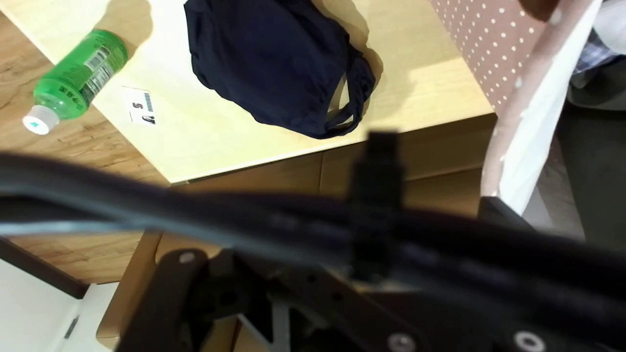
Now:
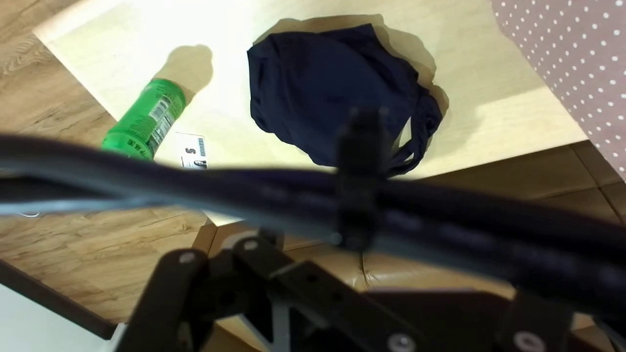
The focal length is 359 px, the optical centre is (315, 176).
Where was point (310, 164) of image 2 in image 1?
[252, 122]
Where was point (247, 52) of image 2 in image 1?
[184, 5]
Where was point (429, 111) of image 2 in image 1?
[363, 74]
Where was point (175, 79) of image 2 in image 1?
[116, 31]
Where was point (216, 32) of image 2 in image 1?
out of view
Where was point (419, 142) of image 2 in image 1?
[356, 104]
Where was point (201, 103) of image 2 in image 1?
[144, 57]
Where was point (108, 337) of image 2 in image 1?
[80, 296]
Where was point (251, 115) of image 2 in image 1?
[193, 70]
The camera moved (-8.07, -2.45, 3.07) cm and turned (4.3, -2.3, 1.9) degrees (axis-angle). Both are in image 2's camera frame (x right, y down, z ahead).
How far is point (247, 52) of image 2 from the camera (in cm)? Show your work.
In image 1: (184, 5)
Lens distortion: small
Without the rotation = (184, 5) rotated by (-4.3, 2.3, -1.9) degrees = (199, 43)
Disparity in x = 199 - 247 = -48 px
Pixels from centre = 199 - 315 = -116 px
Depth = (focal length × move right - pixels from centre × move ahead) / disparity = (359 × (-8.07) - (-116) × 3.07) / (-48) = (-2897.13 - (-356.12)) / (-48) = -2541.01 / (-48) = 52.9 cm
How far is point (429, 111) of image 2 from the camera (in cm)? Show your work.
In image 1: (363, 74)
Lens distortion: small
Without the rotation = (363, 74) rotated by (-4.3, 2.3, -1.9) degrees = (374, 100)
Disparity in x = 374 - 429 = -55 px
Pixels from centre = 374 - 315 = 59 px
Depth = (focal length × move right - pixels from centre × move ahead) / disparity = (359 × (-8.07) - 59 × 3.07) / (-55) = (-2897.13 - 181.13) / (-55) = -3078.26 / (-55) = 56.0 cm
